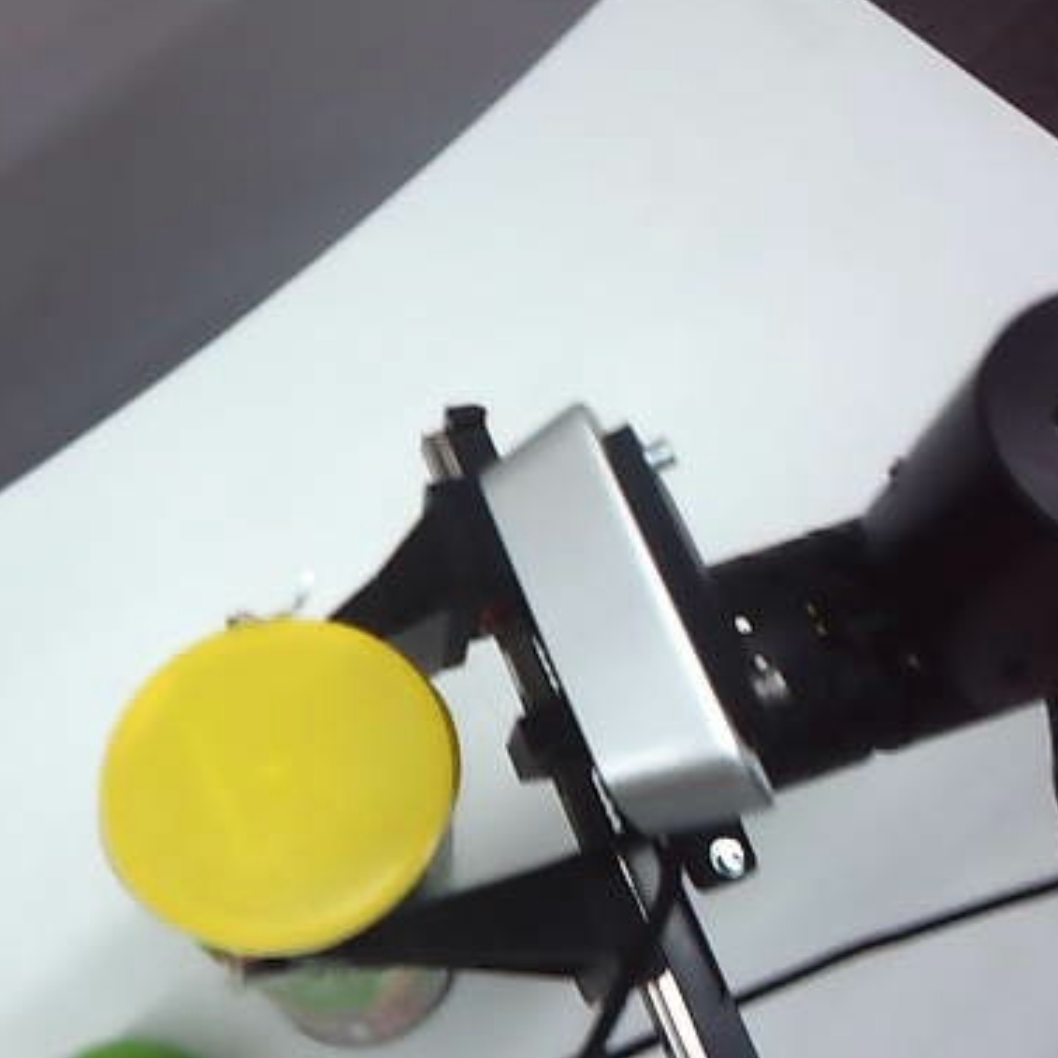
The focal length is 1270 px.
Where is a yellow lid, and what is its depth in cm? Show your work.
Position in the image: (282, 770)
Endpoints: (184, 931), (373, 638)
Size in the image = √((373 − 184)² + (931 − 638)²) = 349 px
Real size ≈ 7.0 cm
Depth = focal length × real size ÷ size in the image = 1270 × 7.0 ÷ 349 = 25.5 cm
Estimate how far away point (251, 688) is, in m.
0.266
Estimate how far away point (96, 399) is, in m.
1.139
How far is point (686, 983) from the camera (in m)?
0.269
